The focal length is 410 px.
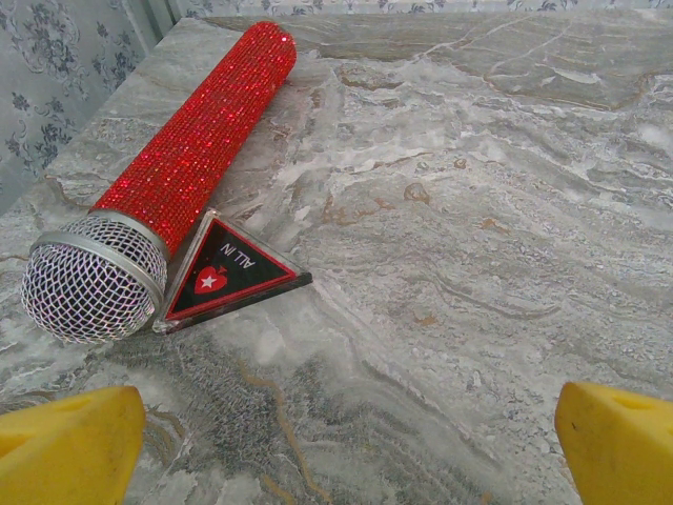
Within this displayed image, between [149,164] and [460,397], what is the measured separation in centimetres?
16.7

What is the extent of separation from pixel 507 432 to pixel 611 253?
0.326 ft

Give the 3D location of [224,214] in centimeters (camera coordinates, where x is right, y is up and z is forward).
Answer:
(-6.3, 2.1, 22.2)

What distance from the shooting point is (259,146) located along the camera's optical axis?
0.841 ft

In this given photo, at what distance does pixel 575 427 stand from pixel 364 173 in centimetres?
17.1

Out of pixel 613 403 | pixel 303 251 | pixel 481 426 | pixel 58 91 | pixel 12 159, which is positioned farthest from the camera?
pixel 58 91

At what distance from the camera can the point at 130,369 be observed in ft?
0.56

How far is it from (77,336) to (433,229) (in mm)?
159

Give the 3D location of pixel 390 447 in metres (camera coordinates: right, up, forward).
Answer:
(0.017, -0.068, 0.144)

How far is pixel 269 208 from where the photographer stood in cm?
22.2

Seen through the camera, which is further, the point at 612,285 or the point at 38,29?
the point at 38,29

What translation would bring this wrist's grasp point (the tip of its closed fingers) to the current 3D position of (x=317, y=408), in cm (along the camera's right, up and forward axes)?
(-1.1, -2.3, 6.1)

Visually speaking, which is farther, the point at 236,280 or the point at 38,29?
the point at 38,29

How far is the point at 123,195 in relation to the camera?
176mm

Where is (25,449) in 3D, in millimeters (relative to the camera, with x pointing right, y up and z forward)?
(-50, -31, 65)

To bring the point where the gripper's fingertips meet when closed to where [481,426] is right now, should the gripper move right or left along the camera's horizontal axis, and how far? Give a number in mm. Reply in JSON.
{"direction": "right", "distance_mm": 48}

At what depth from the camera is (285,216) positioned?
21.7 cm

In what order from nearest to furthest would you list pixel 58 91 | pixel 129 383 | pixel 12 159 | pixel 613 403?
pixel 613 403, pixel 129 383, pixel 12 159, pixel 58 91

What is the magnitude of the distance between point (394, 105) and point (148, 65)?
21.4 centimetres

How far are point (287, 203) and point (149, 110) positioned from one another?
15.1cm

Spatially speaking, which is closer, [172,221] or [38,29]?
[172,221]

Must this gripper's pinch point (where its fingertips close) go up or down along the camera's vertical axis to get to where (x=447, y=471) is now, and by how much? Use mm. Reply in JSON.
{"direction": "down", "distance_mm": 38}

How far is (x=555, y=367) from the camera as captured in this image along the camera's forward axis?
0.510 feet

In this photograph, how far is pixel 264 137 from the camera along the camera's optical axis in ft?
0.86

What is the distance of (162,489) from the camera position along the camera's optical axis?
142mm

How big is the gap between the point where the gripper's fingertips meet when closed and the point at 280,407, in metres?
0.07

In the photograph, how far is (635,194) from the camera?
20.5 centimetres
